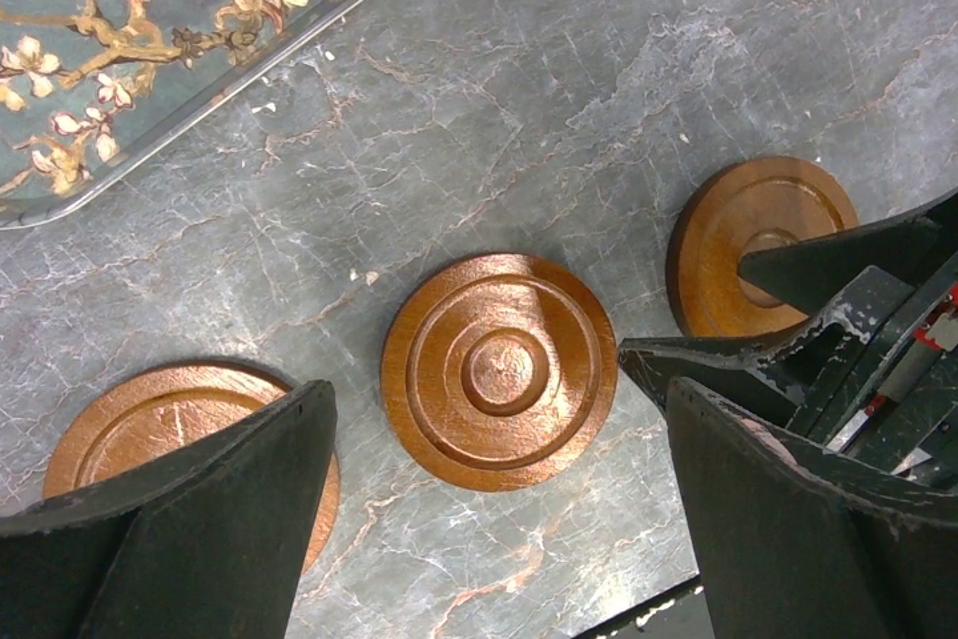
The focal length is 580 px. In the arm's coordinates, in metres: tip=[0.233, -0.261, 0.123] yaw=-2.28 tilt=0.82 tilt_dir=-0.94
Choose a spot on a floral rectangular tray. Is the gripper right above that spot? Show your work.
Floral rectangular tray: at (75, 80)
Going straight down, the gripper lands at: (441, 343)
Offset right in the picture ≈ -0.133 m
Offset up in the picture ≈ 0.101 m
Picture right, in the arm's axes = (cos(yaw), sin(yaw)) = (cos(-2.28), sin(-2.28)) = (-0.651, -0.759)
Picture up, in the arm's axes = (-sin(yaw), cos(yaw)) = (0.759, -0.651)
Move = offset right · picture right + offset up · picture up = -0.133 · (-0.651, -0.759) + 0.101 · (0.759, -0.651) = (0.163, 0.035) m
Target = tip + move = (0.233, -0.261) + (0.163, 0.035) = (0.396, -0.226) m
Length of the move = √(0.163² + 0.035²) = 0.167 m
Lined up (within 0.02 m)? 0.167 ≥ 0.02, so no
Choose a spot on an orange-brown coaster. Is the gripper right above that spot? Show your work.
Orange-brown coaster: at (498, 352)
Going straight down, the gripper lands at: (441, 343)
Offset right in the picture ≈ 0.026 m
Offset up in the picture ≈ -0.006 m
Picture right, in the arm's axes = (cos(yaw), sin(yaw)) = (cos(-2.28), sin(-2.28)) = (-0.651, -0.759)
Picture up, in the arm's axes = (-sin(yaw), cos(yaw)) = (0.759, -0.651)
Move = offset right · picture right + offset up · picture up = 0.026 · (-0.651, -0.759) + (-0.006) · (0.759, -0.651) = (-0.021, -0.016) m
Target = tip + move = (0.233, -0.261) + (-0.021, -0.016) = (0.212, -0.277) m
Length of the move = √((-0.021)² + (-0.016)²) = 0.026 m
Lined up (within 0.02 m)? 0.026 ≥ 0.02, so no
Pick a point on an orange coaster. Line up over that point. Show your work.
Orange coaster: at (177, 402)
Going straight down, the gripper lands at: (441, 343)
Offset right in the picture ≈ -0.105 m
Offset up in the picture ≈ -0.020 m
Picture right, in the arm's axes = (cos(yaw), sin(yaw)) = (cos(-2.28), sin(-2.28)) = (-0.651, -0.759)
Picture up, in the arm's axes = (-sin(yaw), cos(yaw)) = (0.759, -0.651)
Move = offset right · picture right + offset up · picture up = -0.105 · (-0.651, -0.759) + (-0.020) · (0.759, -0.651) = (0.053, 0.093) m
Target = tip + move = (0.233, -0.261) + (0.053, 0.093) = (0.286, -0.168) m
Length of the move = √(0.053² + 0.093²) = 0.107 m
Lined up before the move (within 0.02 m)? 0.107 ≥ 0.02, so no
